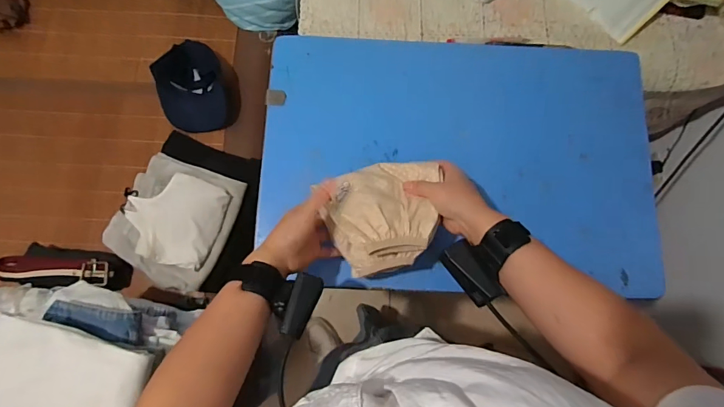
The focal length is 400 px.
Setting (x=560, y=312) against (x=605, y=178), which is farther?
(x=605, y=178)

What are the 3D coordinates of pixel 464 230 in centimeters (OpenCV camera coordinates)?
(12.0, 3.1, 46.4)

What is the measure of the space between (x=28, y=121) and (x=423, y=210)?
3.517ft

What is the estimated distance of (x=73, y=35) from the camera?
104.3 cm

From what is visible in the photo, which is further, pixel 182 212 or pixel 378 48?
pixel 182 212

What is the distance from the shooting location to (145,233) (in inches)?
32.77

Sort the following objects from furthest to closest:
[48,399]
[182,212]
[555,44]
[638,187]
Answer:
[182,212], [555,44], [638,187], [48,399]

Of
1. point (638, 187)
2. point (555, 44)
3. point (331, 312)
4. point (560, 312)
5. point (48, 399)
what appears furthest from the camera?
point (331, 312)

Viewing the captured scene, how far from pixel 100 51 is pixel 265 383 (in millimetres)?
948

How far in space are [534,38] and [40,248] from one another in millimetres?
1087

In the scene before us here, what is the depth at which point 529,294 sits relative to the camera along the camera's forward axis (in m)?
0.396

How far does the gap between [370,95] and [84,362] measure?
55.5 cm

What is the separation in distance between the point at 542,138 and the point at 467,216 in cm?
27.0

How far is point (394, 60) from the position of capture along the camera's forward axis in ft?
2.166

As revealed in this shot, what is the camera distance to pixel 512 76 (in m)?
0.656

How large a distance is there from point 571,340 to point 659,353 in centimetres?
6.5

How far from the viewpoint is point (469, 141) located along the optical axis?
63.2 cm

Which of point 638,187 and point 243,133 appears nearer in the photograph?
point 638,187

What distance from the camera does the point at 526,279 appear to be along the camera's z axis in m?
0.401

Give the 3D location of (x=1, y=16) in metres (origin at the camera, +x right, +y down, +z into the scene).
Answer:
(-0.901, -0.467, 0.999)

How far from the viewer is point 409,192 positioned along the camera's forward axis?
51.8 cm

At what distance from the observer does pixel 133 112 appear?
101.4cm

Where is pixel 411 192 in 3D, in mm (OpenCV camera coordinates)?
(64, -14, 516)
